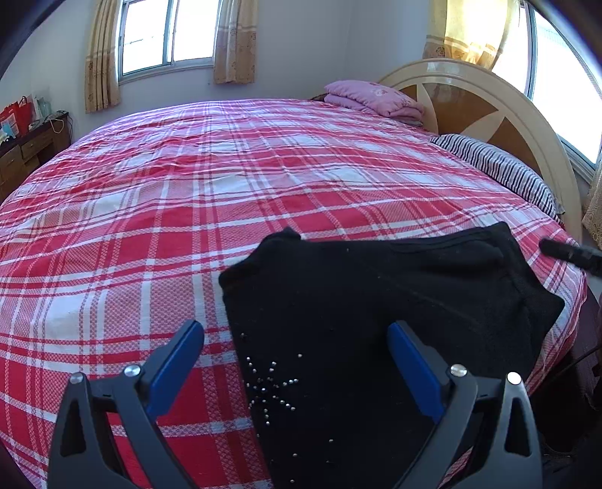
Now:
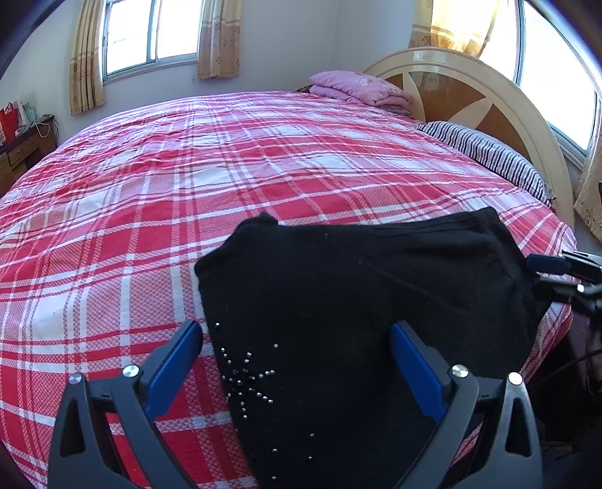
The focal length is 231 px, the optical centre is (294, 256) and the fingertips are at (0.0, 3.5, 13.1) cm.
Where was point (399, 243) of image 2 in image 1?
[418, 259]
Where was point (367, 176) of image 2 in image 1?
[383, 190]
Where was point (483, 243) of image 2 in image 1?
[495, 258]
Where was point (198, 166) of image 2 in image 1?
[217, 173]
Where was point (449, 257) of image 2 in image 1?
[462, 274]
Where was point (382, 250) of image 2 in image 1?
[401, 268]
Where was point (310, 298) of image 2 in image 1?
[335, 313]
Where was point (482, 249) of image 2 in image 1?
[494, 264]
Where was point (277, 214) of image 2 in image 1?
[297, 226]
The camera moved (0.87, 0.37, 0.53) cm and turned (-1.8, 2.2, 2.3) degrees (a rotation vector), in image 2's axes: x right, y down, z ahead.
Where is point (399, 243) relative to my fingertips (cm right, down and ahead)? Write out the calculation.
Match in image 1: (418, 259)
Lens distortion: too large to triangulate
Depth by eye: about 14.2 cm
Right of the camera: about 7.0 cm
Down from the camera: about -0.9 cm
From the fingertips = (right, down, depth) - fingertips = (7.0, -0.9, 14.2) - (0.0, 3.5, 13.1) = (7.0, -4.4, 1.1) cm
Is that point where the fingertips would close? no
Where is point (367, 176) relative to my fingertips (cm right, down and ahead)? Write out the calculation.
Match in image 1: (383, 190)
Lens distortion: small
With the camera's turn undone = (383, 190) rotated by (1.8, -2.2, -2.3) degrees = (371, 180)
Parallax in x = 371 - 367 = 4 px, too small to triangulate
Depth by eye: about 28.6 cm
Right of the camera: about 9.8 cm
Down from the camera: about -10.7 cm
From the fingertips = (right, down, depth) - fingertips = (9.8, -10.7, 28.6) - (0.0, 3.5, 13.1) = (9.8, -14.2, 15.5) cm
Is that point where the fingertips would close? no
